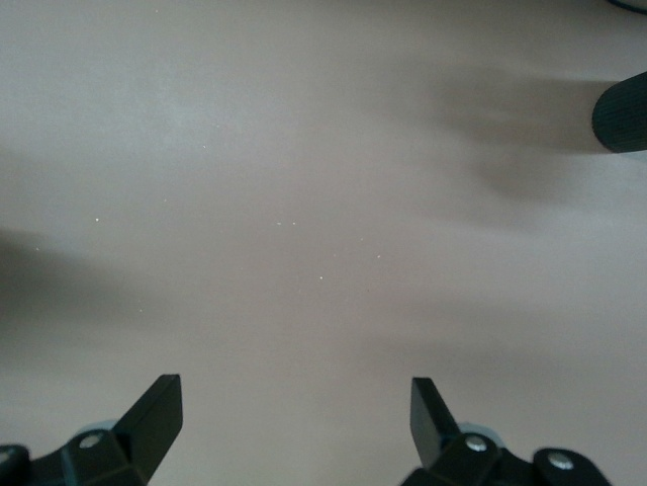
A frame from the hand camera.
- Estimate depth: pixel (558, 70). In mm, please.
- 534 mm
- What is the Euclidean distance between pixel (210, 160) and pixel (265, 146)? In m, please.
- 0.081 m
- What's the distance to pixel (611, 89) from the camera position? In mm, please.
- 515 mm
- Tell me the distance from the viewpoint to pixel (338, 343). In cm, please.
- 59.0 cm
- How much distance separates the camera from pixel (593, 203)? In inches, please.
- 21.9 in
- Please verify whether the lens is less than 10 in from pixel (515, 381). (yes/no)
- No
